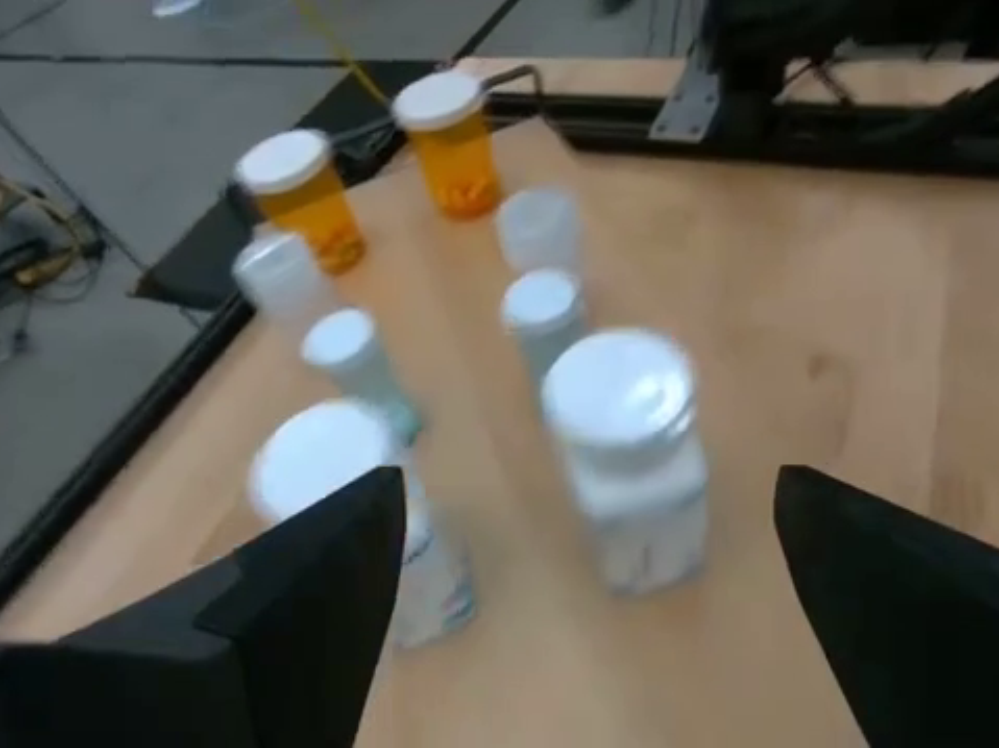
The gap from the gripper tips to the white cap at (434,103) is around 11.2 inches.
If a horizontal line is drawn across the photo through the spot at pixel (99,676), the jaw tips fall above it.
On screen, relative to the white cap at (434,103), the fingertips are lower.
